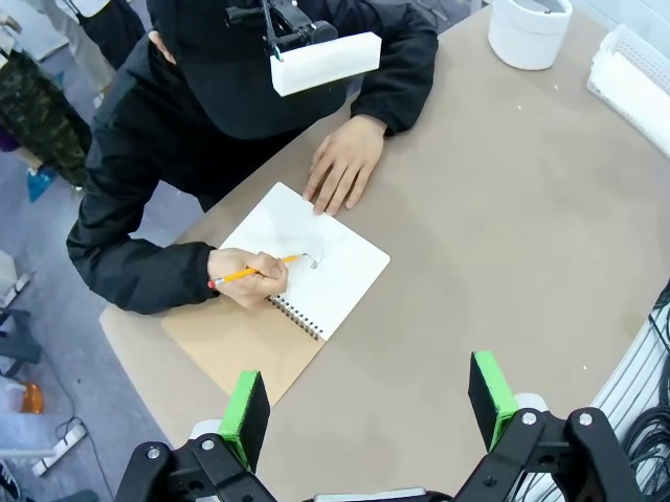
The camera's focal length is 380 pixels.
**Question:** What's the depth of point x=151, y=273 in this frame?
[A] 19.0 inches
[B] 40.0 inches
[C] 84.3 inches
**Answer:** A

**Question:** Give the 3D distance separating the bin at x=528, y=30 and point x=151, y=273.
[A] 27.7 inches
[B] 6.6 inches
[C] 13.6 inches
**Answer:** A

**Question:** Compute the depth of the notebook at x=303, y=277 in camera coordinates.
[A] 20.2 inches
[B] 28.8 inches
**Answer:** A

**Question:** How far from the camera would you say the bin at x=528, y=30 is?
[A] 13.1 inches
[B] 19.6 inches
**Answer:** B

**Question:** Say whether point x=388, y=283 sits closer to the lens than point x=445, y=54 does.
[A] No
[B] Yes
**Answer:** B

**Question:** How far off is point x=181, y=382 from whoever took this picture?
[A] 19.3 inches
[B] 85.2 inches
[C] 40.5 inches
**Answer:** A

